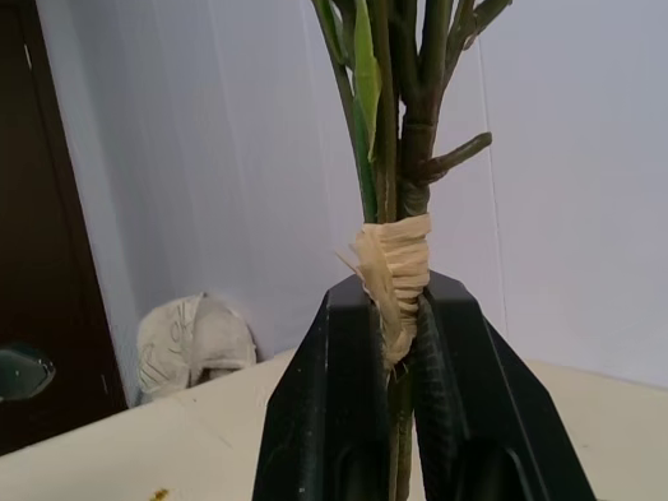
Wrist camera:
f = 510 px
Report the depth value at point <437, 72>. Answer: Estimated at 3 inches.
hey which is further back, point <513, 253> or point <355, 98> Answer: Point <513, 253> is deeper.
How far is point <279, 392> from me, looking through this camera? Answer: It's about 3 inches away.
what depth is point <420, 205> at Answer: About 3 inches.
